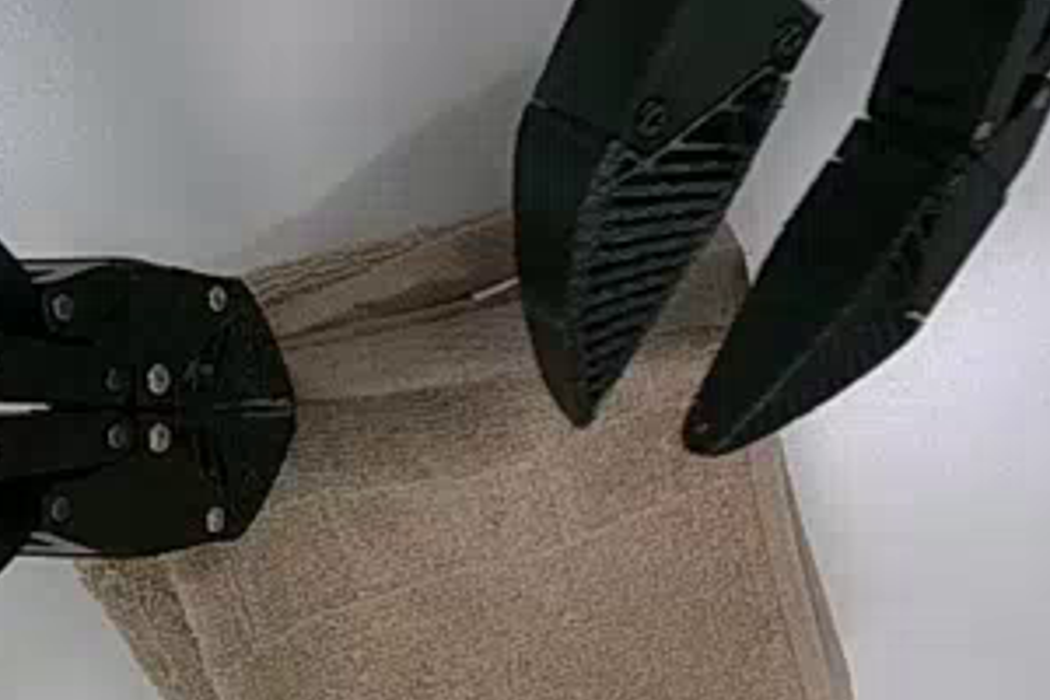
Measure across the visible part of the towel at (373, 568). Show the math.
Actual span: about 18.8 cm
Edge pixels: (125, 631), (783, 467)
Apparent span = sqrt((783 - 125)^2 + (631 - 467)^2) = 678 px
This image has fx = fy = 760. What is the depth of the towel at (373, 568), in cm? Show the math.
Depth = focal length * actual span / apparent span = 760 * 18.8 / 678 = 21.1 cm
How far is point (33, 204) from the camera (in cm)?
17.9
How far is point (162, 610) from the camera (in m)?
0.191
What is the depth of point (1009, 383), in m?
0.286
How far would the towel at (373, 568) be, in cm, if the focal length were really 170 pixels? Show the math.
Depth = focal length * actual span / apparent span = 170 * 18.8 / 678 = 4.7 cm
